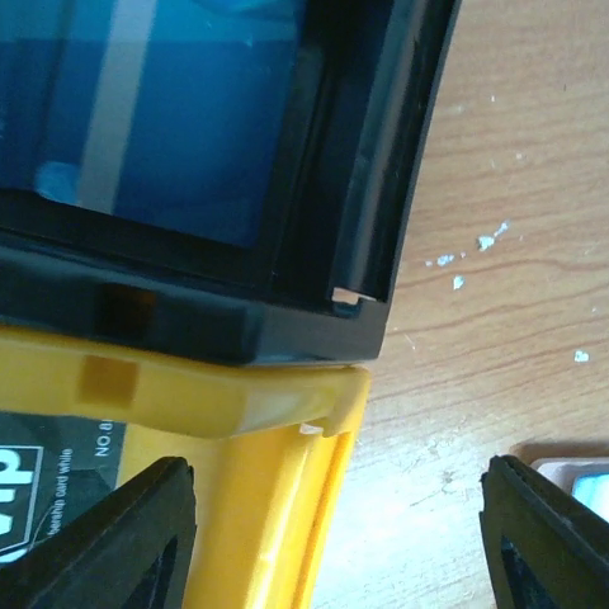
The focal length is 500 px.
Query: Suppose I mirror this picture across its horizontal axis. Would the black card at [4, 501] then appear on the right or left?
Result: Left.
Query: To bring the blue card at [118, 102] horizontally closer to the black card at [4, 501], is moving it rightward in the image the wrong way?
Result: Yes.
